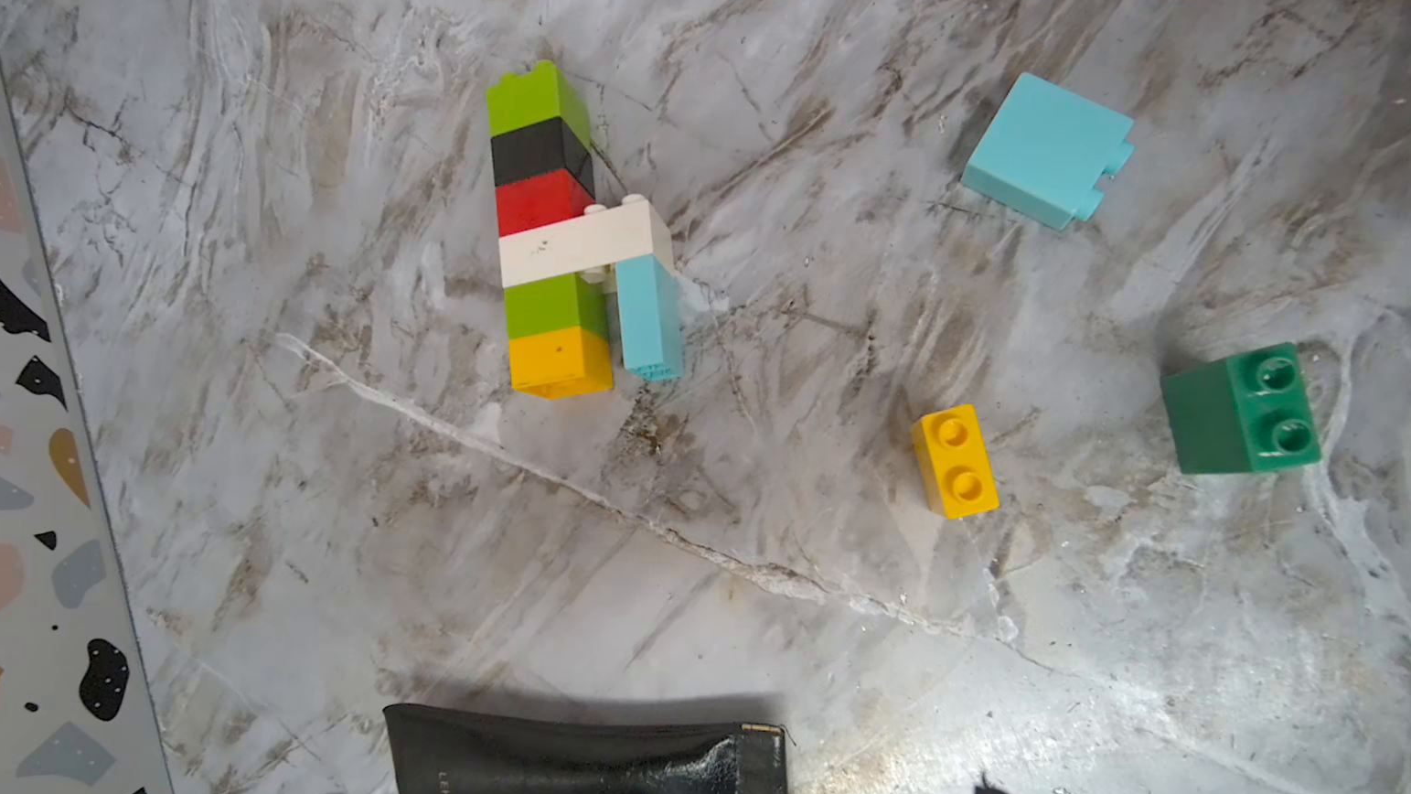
Can you tell how far the light blue brick @ (1046, 150) is from the camera? In centimeters, please.
Answer:
20.8 centimetres.
Along the viewing direction, how far away is the yellow brick @ (956, 461)? In centimeters, please.
Answer:
19.5 centimetres.
Distance of the small dark green brick @ (1240, 409) from the lens? In centimeters, please.
Answer:
17.6 centimetres.
How long would a straight line from the yellow brick @ (956, 461) to the light blue brick @ (1046, 150) be? In centimeters, please.
Answer:
10.7 centimetres.
The light blue brick @ (1046, 150): how wide? In centimeters, please.
Answer:
4.0 centimetres.
